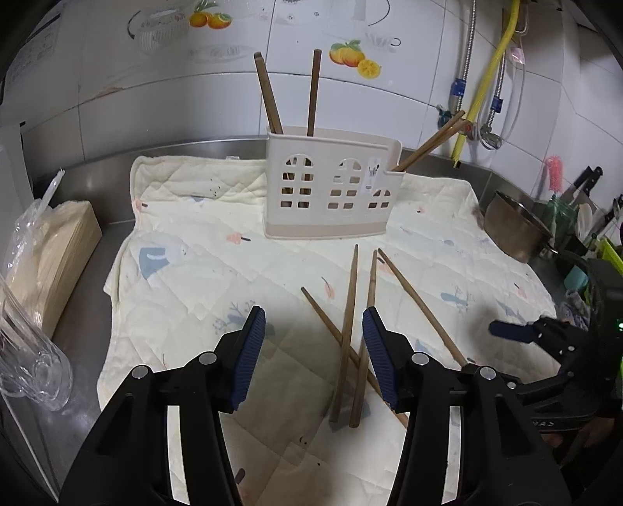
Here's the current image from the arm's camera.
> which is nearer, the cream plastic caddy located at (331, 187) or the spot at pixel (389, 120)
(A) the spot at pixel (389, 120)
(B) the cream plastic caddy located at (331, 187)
B
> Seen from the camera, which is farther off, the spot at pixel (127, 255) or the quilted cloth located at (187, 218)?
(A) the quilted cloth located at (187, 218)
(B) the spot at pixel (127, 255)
A
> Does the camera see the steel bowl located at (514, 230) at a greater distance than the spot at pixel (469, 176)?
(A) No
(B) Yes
A
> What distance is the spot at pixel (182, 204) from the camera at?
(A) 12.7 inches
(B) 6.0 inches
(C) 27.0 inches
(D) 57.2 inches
A
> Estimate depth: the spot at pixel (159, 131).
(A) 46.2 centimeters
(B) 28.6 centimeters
B
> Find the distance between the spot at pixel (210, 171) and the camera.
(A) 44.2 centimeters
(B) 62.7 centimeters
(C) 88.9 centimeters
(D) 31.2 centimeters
D
